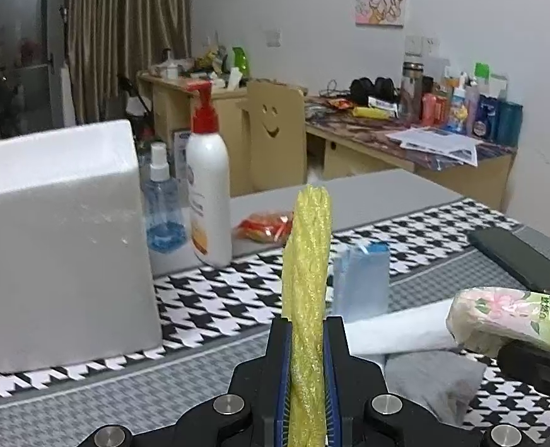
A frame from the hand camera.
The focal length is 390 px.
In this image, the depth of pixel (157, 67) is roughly 2919 millimetres.
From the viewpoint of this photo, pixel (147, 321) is 298 millimetres away.
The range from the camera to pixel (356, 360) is 95 millimetres.
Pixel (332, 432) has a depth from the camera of 76 millimetres.
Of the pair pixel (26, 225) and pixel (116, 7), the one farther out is pixel (116, 7).
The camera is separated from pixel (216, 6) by 2866 millimetres.
